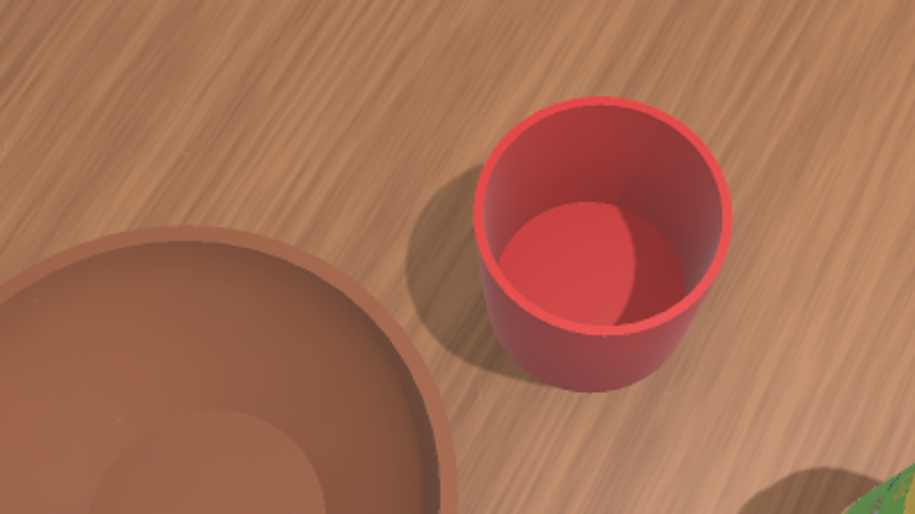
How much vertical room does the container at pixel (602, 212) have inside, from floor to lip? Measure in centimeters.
About 5.4 centimetres
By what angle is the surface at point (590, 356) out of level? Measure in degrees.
About 89 deg
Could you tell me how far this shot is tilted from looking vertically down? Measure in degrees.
About 22 deg
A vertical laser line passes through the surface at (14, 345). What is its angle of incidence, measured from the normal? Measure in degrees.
About 60 deg
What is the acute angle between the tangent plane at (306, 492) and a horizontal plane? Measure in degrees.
About 0 deg
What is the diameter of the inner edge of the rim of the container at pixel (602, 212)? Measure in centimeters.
About 5.8 centimetres
